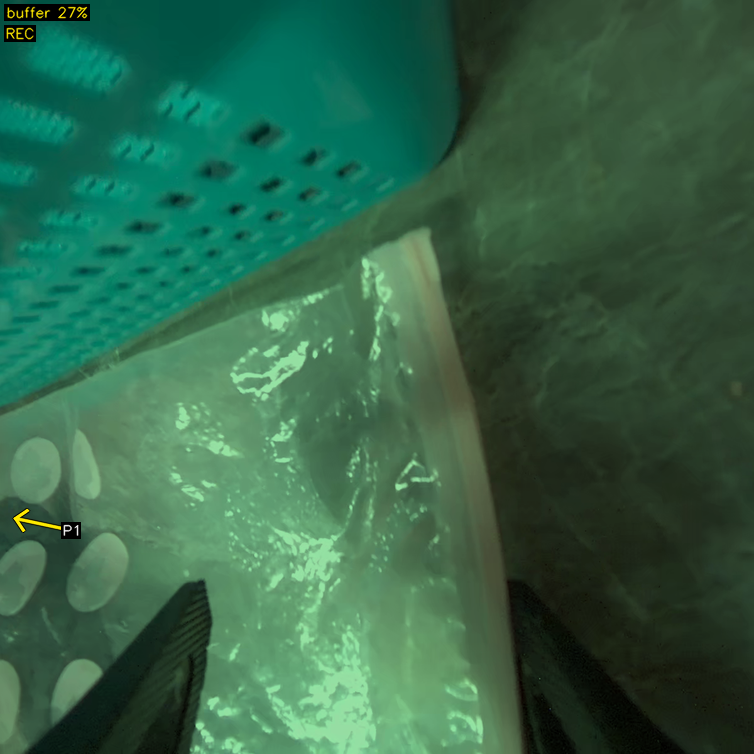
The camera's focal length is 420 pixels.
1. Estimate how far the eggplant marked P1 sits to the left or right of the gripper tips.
Left 16.1 cm
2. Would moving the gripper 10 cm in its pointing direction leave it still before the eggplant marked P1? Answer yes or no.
No
